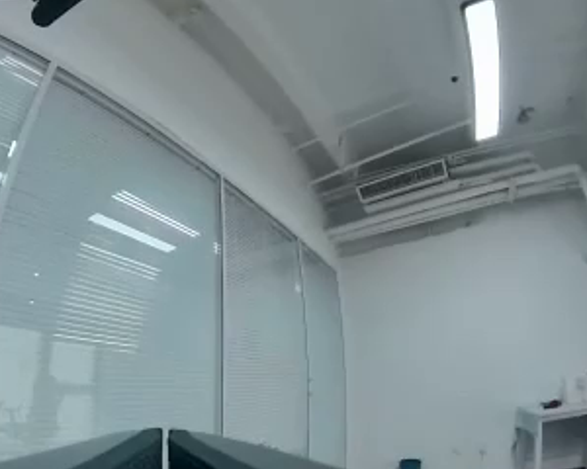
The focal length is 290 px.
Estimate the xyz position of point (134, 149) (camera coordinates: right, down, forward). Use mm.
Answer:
(-707, -430, 1248)

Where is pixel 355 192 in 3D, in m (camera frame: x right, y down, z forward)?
(0.730, -0.496, 3.744)

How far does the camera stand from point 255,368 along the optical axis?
5.211 feet

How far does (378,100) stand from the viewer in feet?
9.369

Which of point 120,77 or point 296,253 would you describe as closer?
point 120,77

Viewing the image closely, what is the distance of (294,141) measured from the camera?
333.8 centimetres

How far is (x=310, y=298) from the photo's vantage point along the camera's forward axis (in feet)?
8.653

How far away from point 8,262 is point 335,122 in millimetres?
2937

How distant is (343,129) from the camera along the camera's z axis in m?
3.101

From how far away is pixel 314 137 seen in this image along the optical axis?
10.780 feet

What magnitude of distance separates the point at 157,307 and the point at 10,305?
0.588 meters

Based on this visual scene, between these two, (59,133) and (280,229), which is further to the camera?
(280,229)

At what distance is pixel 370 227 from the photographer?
11.658ft

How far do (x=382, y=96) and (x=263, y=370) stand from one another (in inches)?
100.64

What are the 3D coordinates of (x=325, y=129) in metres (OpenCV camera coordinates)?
(0.344, -1.019, 3.055)

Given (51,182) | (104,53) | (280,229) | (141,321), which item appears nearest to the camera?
(51,182)

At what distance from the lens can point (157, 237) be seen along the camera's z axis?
1205 millimetres

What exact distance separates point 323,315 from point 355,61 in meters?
2.210

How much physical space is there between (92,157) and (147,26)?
4.052ft

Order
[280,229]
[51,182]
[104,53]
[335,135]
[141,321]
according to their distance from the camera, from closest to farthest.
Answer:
[51,182] → [141,321] → [104,53] → [280,229] → [335,135]

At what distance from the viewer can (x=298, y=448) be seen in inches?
71.69

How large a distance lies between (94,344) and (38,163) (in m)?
0.690
